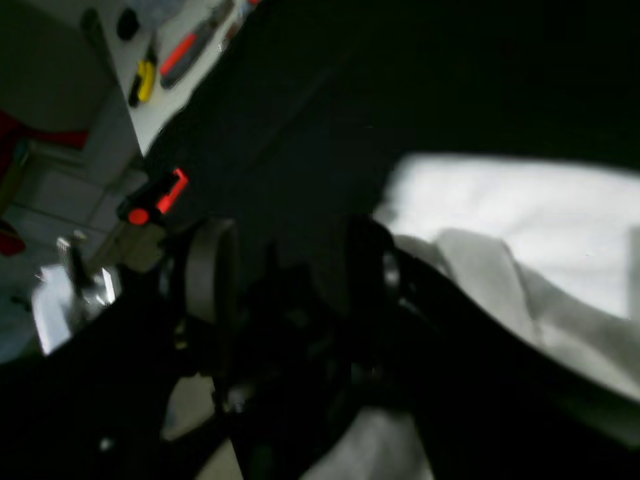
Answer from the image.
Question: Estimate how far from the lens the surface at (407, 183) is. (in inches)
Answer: Roughly 10.1 in from the viewpoint.

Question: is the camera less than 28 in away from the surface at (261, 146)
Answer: Yes.

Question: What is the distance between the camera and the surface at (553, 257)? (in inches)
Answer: Somewhere near 7.6 in.

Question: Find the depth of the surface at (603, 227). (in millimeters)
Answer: The surface at (603, 227) sits about 186 mm away.

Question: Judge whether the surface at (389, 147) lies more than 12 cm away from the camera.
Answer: Yes.

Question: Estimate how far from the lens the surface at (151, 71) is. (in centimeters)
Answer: I'd estimate 58.0 cm.

